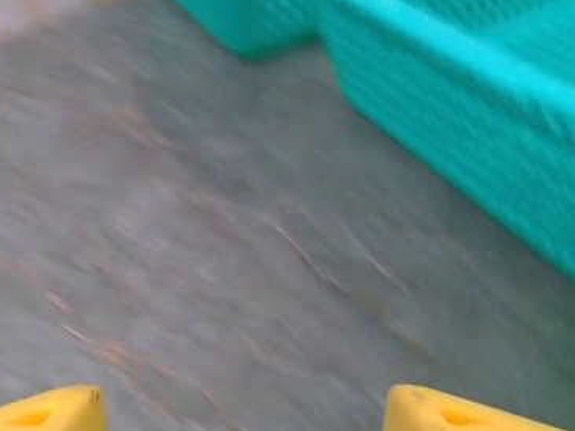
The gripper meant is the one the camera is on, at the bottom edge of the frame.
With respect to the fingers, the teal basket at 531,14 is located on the right.
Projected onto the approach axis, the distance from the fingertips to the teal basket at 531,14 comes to 36.8 centimeters.
